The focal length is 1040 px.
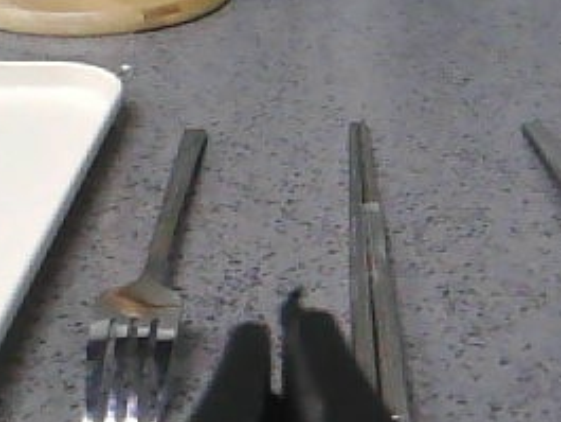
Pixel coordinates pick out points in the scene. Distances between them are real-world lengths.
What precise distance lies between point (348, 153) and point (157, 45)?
0.505ft

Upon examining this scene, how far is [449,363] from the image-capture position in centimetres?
28.7

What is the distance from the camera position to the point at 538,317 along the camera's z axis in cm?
30.6

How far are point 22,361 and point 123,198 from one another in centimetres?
9.6

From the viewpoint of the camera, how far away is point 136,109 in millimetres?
441

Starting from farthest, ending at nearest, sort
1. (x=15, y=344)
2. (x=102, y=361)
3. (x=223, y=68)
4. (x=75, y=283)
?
(x=223, y=68), (x=75, y=283), (x=15, y=344), (x=102, y=361)

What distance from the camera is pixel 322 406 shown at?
0.306 feet

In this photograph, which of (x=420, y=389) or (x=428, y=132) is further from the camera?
(x=428, y=132)

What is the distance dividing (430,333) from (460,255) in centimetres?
4.5

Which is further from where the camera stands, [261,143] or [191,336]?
[261,143]

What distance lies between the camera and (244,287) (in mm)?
320

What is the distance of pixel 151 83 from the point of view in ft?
1.537

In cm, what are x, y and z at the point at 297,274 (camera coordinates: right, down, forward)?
(0.5, 1.9, 32.6)

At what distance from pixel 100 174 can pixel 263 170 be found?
0.199ft

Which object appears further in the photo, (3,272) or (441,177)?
(441,177)

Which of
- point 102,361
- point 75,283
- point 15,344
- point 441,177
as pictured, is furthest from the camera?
point 441,177

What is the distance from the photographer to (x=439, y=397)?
274mm

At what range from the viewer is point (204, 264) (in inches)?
13.04

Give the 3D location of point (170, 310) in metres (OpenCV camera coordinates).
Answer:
(-0.030, 0.026, 0.283)

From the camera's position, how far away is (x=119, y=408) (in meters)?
0.266

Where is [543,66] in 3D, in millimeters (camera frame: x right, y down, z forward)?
(122, -67, 485)

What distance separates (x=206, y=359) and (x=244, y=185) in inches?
4.06

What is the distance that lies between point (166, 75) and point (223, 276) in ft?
0.586
